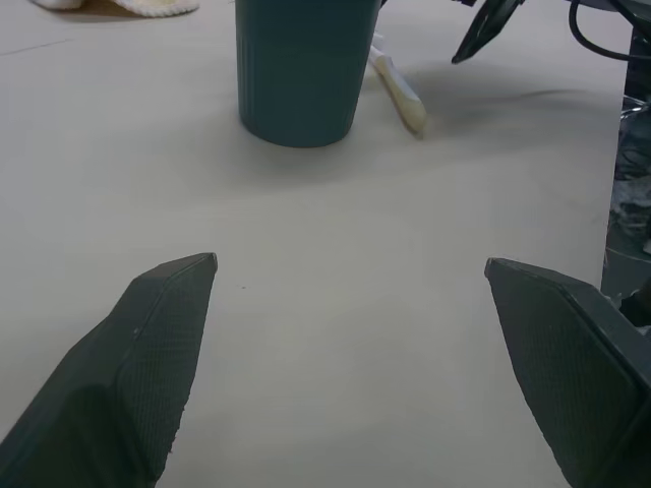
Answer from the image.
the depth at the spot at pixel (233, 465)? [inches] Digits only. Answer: 3.3
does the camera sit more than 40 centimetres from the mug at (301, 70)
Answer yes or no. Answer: no
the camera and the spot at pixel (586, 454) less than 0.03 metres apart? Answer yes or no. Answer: no
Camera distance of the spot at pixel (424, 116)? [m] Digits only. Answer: 0.247
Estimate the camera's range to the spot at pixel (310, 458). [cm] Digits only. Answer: 10.1
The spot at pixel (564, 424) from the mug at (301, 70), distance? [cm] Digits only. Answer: 17.7
